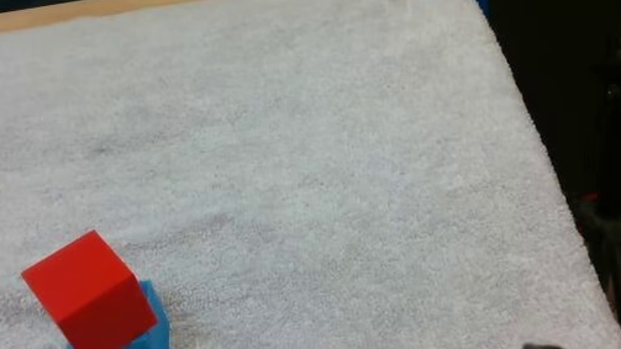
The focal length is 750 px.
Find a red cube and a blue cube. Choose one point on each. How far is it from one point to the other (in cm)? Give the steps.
Red cube: at (84, 286), depth ≈ 33.9 cm
Blue cube: at (153, 343), depth ≈ 37.4 cm
Gap in the image plane ≈ 3.9 cm
Depth gap = 37.4 − 33.9 = 3.5 cm
Distance = √(gap in the image plane² + depth gap²) = √(3.9² + 3.5²) = 5.2 cm
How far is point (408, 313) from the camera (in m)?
0.398
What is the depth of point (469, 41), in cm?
57.0
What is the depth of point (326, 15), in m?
0.622
